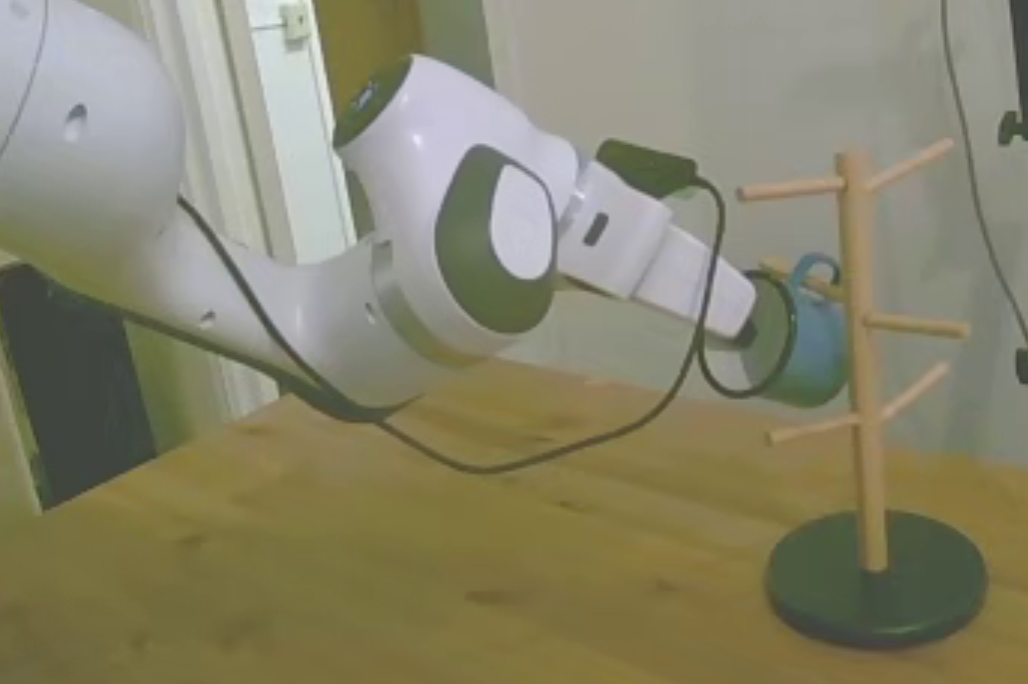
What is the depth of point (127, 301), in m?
0.588
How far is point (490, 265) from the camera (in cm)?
61.6
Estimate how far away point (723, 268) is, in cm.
71.5
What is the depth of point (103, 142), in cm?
48.3
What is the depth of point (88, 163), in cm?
48.1
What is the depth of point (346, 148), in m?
0.663
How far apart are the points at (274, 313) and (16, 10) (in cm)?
24.0
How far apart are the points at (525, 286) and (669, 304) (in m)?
0.111
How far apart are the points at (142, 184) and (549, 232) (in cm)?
23.1
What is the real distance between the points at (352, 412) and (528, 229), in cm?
15.8
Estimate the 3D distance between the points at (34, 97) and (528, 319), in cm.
27.4
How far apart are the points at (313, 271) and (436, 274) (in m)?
0.116
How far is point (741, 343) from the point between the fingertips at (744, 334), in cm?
1.2
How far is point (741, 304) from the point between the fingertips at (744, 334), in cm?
14.7
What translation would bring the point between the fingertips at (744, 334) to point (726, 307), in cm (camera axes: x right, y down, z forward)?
-3.1, -3.2, -14.7
